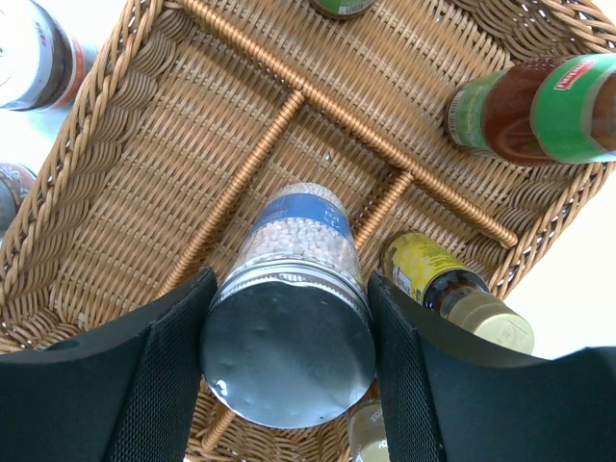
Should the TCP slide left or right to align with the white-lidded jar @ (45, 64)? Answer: My answer: left.
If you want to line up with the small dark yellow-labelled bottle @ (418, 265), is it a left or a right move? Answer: From what I can see, right.
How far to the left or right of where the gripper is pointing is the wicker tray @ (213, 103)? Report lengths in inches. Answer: It's 2.5in to the left.
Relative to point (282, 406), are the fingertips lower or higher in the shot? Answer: In the shot, the fingertips appear higher than point (282, 406).
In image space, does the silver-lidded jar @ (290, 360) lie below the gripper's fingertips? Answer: Yes.
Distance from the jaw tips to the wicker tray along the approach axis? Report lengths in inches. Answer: 6.5in from the fingertips.
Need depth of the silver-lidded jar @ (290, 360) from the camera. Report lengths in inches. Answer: Around 4.5in.
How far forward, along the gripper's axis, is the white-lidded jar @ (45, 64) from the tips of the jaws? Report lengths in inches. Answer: It's 4.2in.
